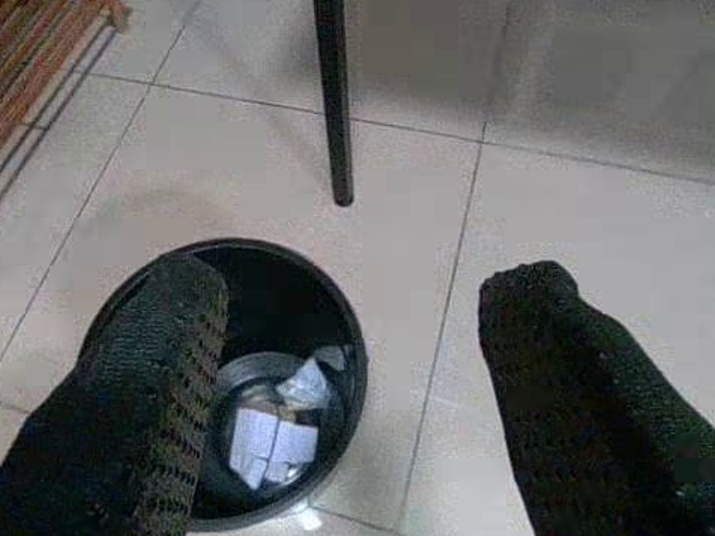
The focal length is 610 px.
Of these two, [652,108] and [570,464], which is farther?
[652,108]

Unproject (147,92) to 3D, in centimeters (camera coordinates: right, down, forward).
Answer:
(-35.0, -29.4, 98.1)

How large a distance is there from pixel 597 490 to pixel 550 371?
0.052ft

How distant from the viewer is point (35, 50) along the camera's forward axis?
101.1 centimetres

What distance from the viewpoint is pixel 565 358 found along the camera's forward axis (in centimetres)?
7.9

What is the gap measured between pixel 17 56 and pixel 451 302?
0.838 m

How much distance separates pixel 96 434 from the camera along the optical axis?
2.36 inches

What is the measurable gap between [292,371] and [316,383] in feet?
0.126

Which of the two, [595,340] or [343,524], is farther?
[343,524]

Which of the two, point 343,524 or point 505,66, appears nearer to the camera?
point 343,524

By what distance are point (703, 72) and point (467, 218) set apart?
0.447 m

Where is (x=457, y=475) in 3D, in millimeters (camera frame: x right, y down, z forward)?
(114, 239, 729)

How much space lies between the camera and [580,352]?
0.077m

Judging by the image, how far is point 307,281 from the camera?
0.591m

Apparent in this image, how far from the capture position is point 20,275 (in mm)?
850

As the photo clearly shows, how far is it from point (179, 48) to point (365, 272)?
1.750 feet

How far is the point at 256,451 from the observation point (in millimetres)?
735

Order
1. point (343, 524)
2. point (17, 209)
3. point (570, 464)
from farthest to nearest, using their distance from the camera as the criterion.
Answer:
point (17, 209) > point (343, 524) > point (570, 464)

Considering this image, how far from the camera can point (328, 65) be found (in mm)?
647

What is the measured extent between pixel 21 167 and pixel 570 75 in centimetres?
88.3

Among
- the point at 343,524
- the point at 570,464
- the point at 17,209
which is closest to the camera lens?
the point at 570,464

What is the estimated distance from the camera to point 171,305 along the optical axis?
0.273ft

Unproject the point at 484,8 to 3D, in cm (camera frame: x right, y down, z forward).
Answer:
(21.5, -44.3, 102.9)
